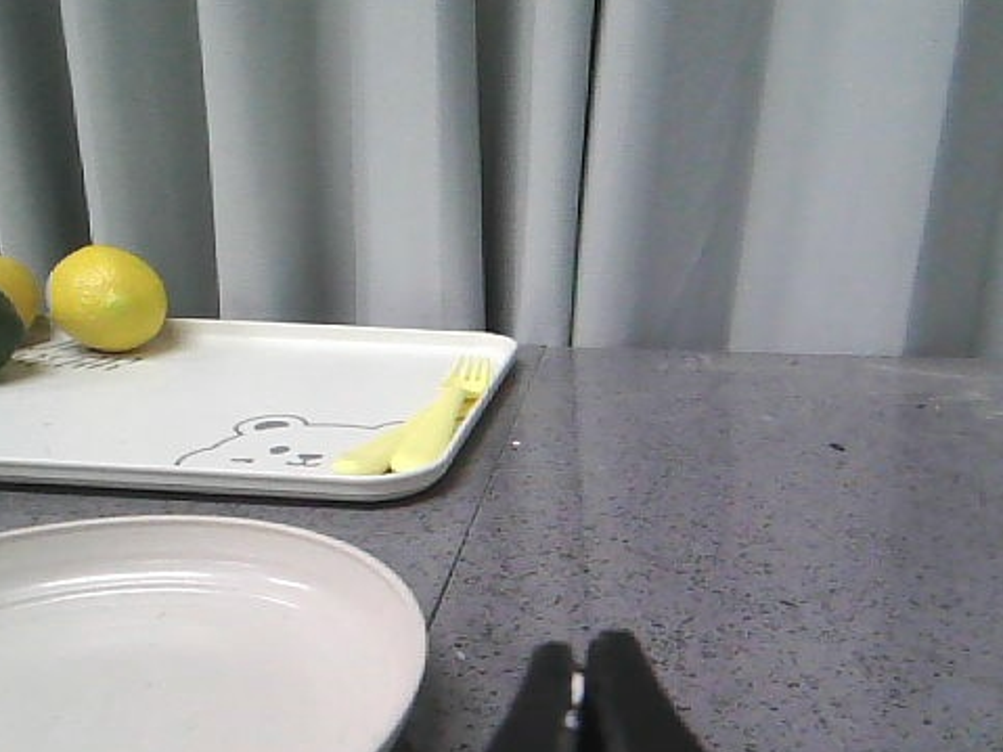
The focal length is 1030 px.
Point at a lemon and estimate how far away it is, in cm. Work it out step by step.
Location: (107, 296)
Edges: (107, 246), (107, 350)
Apparent size = 350 − 246 = 104 px
Actual size ≈ 6.5 cm
Distance = focal length × actual size / apparent size = 1030 × 6.5 / 104 = 64.4 cm
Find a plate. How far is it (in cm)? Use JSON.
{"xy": [158, 698], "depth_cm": 30.4}
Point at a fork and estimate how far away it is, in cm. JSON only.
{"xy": [424, 438], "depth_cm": 49.0}
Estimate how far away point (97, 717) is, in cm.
29.4
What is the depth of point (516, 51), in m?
0.669
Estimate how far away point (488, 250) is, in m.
0.726
